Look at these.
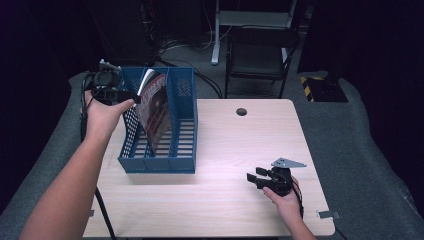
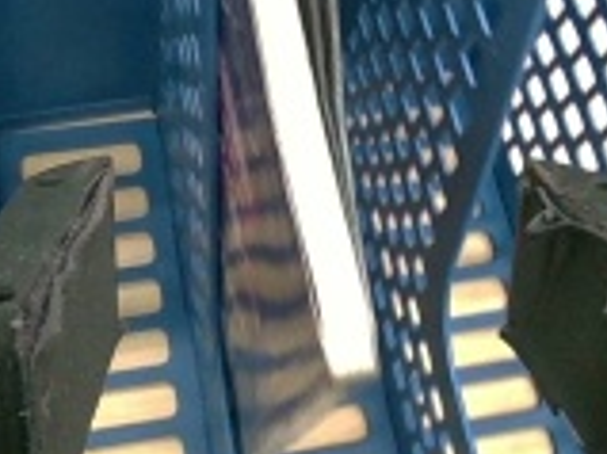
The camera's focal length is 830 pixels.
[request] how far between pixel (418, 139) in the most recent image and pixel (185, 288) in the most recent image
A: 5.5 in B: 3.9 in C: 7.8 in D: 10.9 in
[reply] A
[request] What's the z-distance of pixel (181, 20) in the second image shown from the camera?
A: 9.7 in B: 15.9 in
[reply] A
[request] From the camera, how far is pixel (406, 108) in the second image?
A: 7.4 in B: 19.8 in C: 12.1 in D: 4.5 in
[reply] C
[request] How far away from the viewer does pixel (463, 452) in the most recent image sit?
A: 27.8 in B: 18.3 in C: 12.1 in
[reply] C
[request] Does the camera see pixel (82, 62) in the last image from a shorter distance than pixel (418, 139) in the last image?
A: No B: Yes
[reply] A
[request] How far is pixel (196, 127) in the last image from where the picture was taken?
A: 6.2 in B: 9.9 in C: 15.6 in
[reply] B
